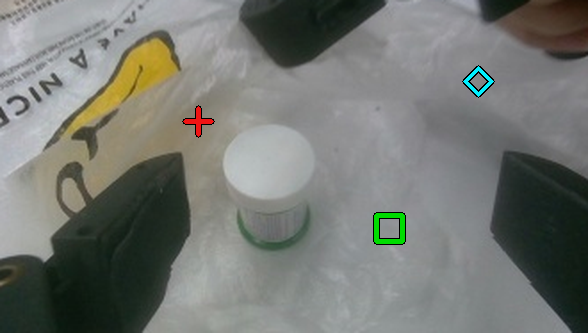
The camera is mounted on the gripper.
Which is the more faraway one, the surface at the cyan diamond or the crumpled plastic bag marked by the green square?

The surface at the cyan diamond.

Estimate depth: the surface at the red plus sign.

Approximately 24.7 cm.

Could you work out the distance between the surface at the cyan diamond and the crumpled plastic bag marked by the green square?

Best guess: 14.9 cm.

